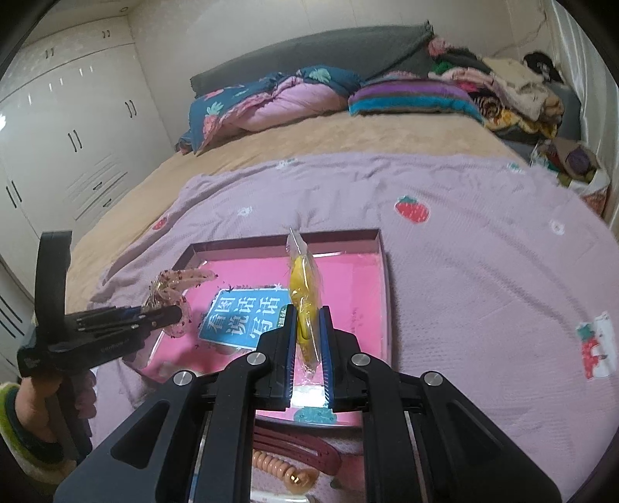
Prompt: For this image, determine the depth of the point at (276, 73). Reply in plain English.
Response: The estimated depth of the point at (276, 73) from the camera is 111.9 centimetres.

Prompt: From the camera's viewpoint, is the point at (253, 190) closer in than the point at (339, 260)? (Y/N)
Response: N

Prompt: camera to the point at (267, 320) distance pls
Reply in plain English.
Response: Seen from the camera, the point at (267, 320) lies at a depth of 26.4 centimetres.

Prompt: The point at (497, 237) — depth? Reply in plain English.
Response: The distance from the camera to the point at (497, 237) comes out to 25.5 centimetres.

Prompt: Tell me: the point at (176, 302) or the point at (146, 198), which is nearer the camera? Reply in plain English.
Response: Of the point at (176, 302) and the point at (146, 198), nearest the camera position is the point at (176, 302).

Prompt: Estimate, in the real 3D scene, the distance from the point at (276, 73) to the point at (176, 302). Reply in plain English.
Response: The distance from the point at (276, 73) to the point at (176, 302) is 145.4 centimetres.

Prompt: Taking depth into account, what's the distance between the point at (253, 190) and the point at (267, 320)? Reply in plain English.
Response: The point at (253, 190) and the point at (267, 320) sit about 34.6 centimetres from each other.

